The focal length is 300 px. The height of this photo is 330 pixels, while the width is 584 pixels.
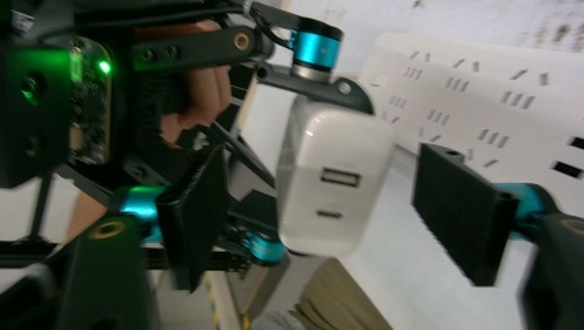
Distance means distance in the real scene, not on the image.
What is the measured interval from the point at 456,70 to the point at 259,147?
0.345 metres

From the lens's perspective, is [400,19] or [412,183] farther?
[400,19]

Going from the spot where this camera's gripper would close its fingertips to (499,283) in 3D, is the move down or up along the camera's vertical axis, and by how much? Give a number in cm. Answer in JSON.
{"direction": "down", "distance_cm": 6.9}

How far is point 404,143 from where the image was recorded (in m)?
0.237

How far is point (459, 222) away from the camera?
0.276 feet

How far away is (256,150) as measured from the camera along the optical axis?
51.4cm

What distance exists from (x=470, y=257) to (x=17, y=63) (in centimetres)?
14.9

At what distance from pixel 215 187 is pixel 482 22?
252 mm

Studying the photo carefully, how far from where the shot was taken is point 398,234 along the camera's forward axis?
0.255 metres

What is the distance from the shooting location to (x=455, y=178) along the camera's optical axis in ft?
0.285

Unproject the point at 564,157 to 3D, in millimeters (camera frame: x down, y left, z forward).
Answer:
(-4, -140, 153)

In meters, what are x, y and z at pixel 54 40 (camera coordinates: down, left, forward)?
(-0.052, 0.100, 0.125)

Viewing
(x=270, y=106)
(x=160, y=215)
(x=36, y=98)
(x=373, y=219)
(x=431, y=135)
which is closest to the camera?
(x=160, y=215)

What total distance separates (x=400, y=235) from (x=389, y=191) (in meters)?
0.040

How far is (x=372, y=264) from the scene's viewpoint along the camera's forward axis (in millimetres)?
269

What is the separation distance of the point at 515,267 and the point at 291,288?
141.7 centimetres

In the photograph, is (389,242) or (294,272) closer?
(389,242)

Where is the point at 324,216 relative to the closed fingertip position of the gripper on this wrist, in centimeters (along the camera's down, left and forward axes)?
(1.3, -0.4, 0.2)

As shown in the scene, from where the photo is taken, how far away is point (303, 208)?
0.372ft

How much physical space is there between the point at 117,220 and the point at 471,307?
0.221 m

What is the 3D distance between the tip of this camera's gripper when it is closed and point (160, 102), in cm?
8.5

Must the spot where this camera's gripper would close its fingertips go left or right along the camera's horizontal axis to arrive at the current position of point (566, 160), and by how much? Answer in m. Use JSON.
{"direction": "right", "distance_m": 0.132}

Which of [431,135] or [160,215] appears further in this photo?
[431,135]

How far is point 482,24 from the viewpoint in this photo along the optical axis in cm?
23.3

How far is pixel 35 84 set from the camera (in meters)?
0.104

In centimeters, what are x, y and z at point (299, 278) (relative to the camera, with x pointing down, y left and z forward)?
(55.2, -3.9, 144.6)

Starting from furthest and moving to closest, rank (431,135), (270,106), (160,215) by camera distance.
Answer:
(270,106)
(431,135)
(160,215)
